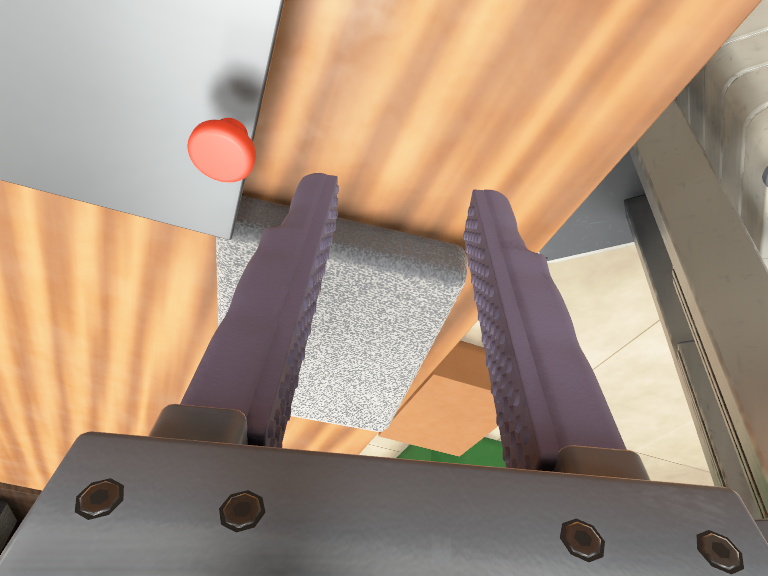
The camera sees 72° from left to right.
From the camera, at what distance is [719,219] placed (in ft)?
2.12

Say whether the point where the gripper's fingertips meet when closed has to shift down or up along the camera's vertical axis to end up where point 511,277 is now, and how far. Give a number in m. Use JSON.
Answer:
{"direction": "down", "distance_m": 0.023}

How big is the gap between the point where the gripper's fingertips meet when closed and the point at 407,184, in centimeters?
27.7

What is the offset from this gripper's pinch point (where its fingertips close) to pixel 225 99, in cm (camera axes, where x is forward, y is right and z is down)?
(13.8, -9.8, -8.3)

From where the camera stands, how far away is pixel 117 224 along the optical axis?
50.1 centimetres

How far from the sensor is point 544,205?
441 mm

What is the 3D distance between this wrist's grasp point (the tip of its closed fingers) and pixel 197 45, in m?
0.19

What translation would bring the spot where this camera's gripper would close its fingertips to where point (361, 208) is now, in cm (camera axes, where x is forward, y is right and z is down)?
(29.4, -2.6, -4.4)

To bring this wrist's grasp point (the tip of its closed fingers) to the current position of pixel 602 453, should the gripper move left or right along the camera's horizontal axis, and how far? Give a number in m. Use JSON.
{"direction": "right", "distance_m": 0.027}

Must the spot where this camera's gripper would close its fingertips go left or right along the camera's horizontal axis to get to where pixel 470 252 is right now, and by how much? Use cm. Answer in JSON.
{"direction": "right", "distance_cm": 1.9}

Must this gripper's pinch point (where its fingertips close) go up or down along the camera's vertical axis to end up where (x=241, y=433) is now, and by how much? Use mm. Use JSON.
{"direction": "down", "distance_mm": 47}

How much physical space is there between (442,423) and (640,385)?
2.610 ft

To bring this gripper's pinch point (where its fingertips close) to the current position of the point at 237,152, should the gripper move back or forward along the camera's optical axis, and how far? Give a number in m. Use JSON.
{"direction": "forward", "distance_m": 0.114}

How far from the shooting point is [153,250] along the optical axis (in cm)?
52.4

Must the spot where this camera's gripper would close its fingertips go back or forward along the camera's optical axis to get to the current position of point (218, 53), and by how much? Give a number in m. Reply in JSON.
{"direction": "forward", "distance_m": 0.117}

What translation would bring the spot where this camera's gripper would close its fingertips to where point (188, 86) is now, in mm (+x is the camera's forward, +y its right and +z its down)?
(132, -117, -89)

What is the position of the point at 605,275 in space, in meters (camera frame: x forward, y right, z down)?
(1.626, 0.687, -0.039)

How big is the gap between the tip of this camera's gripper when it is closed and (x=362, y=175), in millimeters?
277

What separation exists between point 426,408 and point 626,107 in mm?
1719

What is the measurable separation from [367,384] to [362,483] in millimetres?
534
